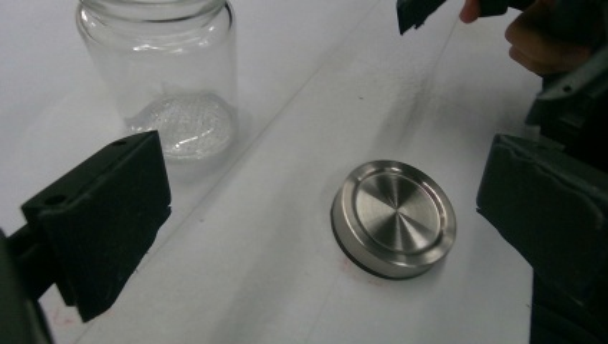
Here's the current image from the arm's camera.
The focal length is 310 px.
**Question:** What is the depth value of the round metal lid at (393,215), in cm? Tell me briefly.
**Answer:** 18 centimetres from the camera.

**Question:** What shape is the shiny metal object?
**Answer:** The shiny metal object is round, like a short disc.

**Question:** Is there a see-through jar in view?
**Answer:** Yes, a clear one.

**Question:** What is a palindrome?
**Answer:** A palindrome is a word or phrase that reads the same forwards and backwards.

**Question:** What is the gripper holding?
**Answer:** Nothing, its jaws are open.

